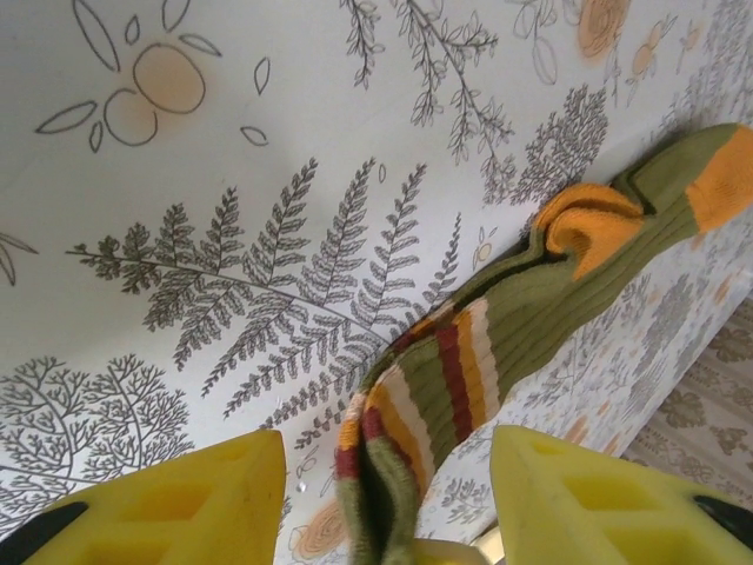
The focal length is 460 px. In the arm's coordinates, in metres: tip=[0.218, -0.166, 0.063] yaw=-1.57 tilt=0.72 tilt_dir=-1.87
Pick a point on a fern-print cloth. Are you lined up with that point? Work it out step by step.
Fern-print cloth: at (273, 179)
Spot straight below the gripper: (265, 323)
Gap right in the image: about 0.009 m
Gap up in the image: about 0.040 m
Image right, in the arm's axes = (cos(yaw), sin(yaw)) = (cos(-1.57), sin(-1.57)) = (0.001, -1.000)
Image up, in the arm's axes = (-sin(yaw), cos(yaw)) = (1.000, 0.001)
Move = gap right * image right + gap up * image up = 0.009 * (0.001, -1.000) + 0.040 * (1.000, 0.001) = (0.040, -0.009) m
New position = tip + move = (0.218, -0.166) + (0.040, -0.009) = (0.258, -0.175) m
Length of the move = sqrt(0.040^2 + (-0.009)^2) = 0.041 m
Lined up (within 0.02 m)? 0.041 >= 0.02, so no
